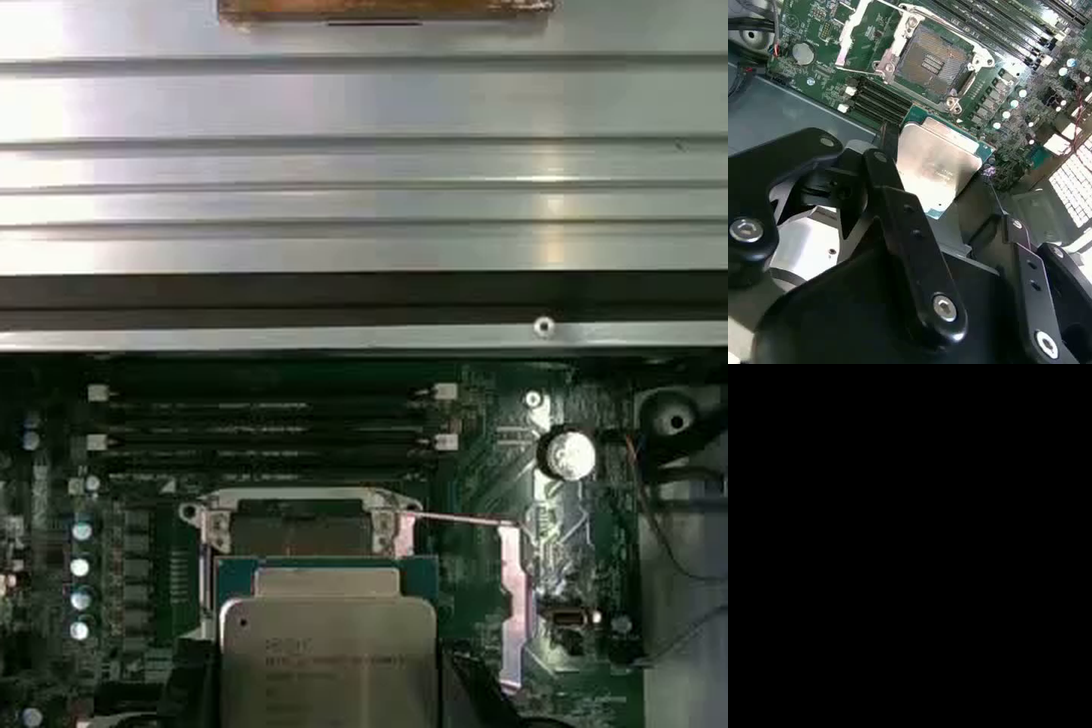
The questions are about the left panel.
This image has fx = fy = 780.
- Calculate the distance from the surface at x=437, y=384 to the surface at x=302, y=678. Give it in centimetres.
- 18.6 centimetres
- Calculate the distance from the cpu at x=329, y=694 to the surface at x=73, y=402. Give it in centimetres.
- 21.7 centimetres
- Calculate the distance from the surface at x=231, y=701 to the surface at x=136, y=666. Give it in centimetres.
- 19.6 centimetres
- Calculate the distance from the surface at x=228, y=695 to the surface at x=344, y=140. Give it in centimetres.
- 27.8 centimetres
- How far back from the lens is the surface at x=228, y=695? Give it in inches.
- 5.7 inches
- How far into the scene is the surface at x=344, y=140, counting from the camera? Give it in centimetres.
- 36.5 centimetres
